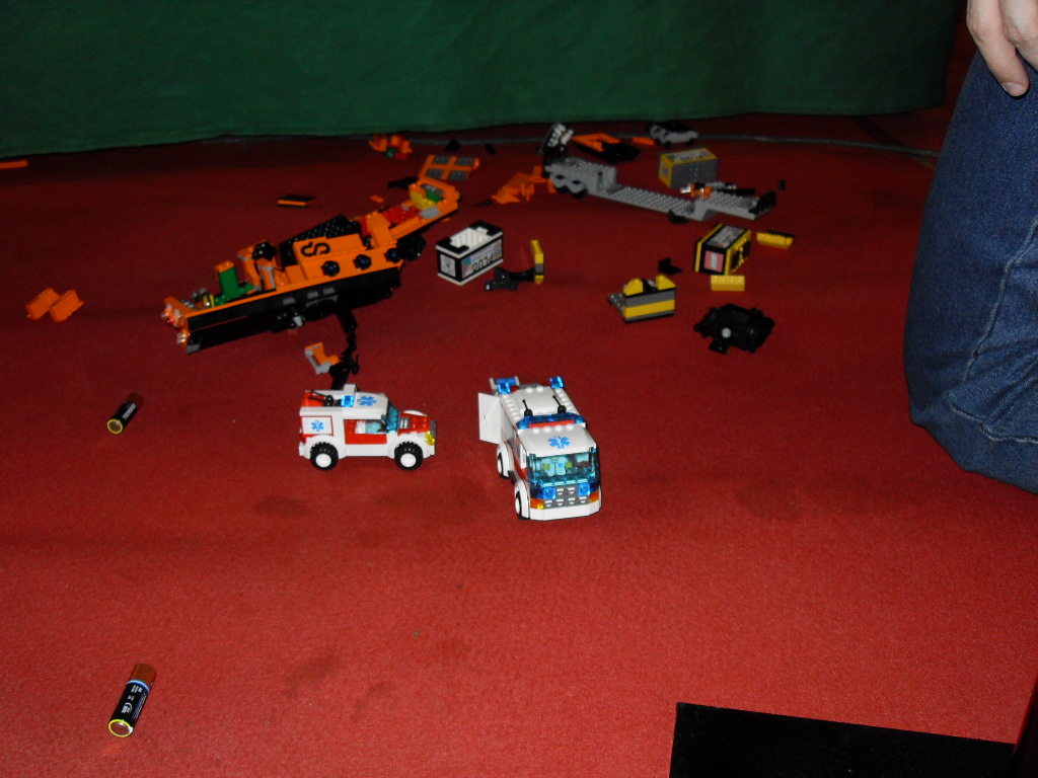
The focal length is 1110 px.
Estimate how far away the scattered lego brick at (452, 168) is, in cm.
140.9
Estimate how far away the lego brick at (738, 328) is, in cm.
102.2
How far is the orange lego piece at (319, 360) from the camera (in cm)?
98.0
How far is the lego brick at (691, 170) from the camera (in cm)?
137.7
